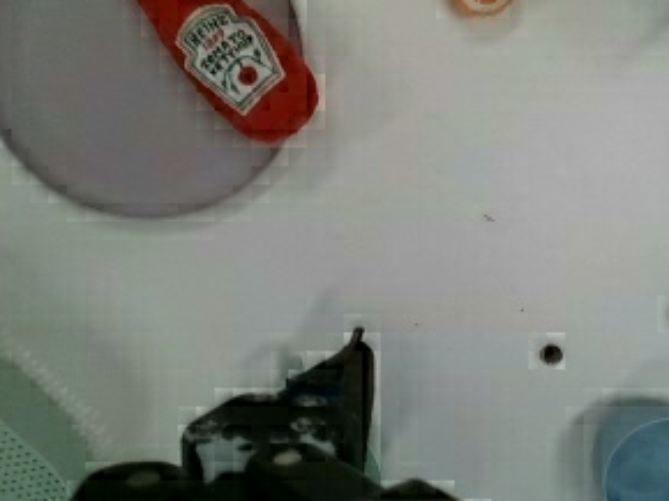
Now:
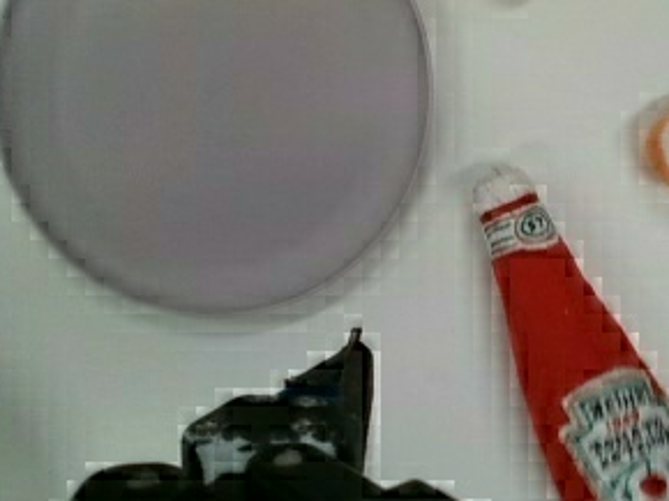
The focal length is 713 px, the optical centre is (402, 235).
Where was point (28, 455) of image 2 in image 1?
out of view
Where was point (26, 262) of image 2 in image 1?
hidden
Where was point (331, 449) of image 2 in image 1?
on the gripper
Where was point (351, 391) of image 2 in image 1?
on the gripper
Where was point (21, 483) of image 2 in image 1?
out of view
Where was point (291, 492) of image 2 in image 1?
on the gripper
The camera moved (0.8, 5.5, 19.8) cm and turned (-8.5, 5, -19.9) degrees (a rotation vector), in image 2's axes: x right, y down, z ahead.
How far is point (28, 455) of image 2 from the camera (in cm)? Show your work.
Match in image 1: out of view, so can't triangulate
Depth ≈ 37.3 cm
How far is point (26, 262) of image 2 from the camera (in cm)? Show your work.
Match in image 1: hidden, so can't triangulate
Depth ≈ 36.0 cm
